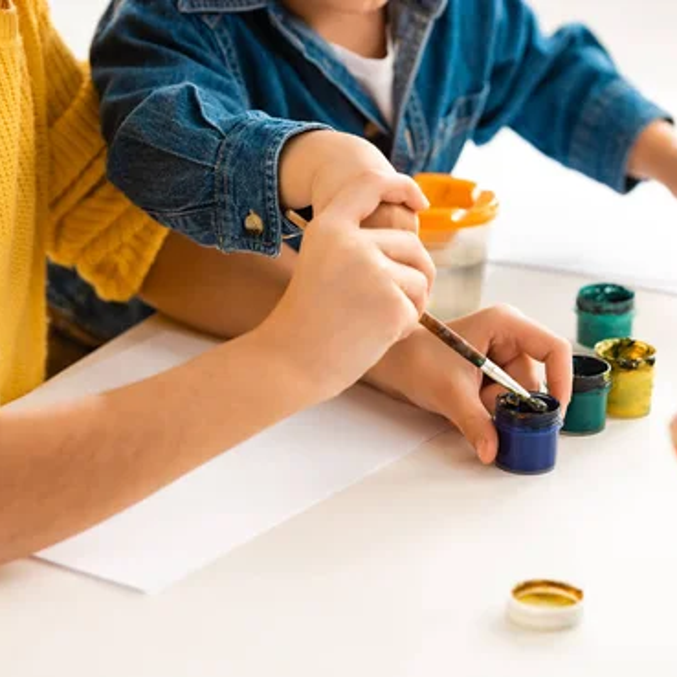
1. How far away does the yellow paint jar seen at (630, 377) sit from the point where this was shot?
137.3 centimeters
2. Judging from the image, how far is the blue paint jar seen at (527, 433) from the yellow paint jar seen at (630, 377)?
9.8 centimeters
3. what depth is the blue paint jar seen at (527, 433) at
130.2 centimeters
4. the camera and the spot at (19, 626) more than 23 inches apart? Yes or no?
yes
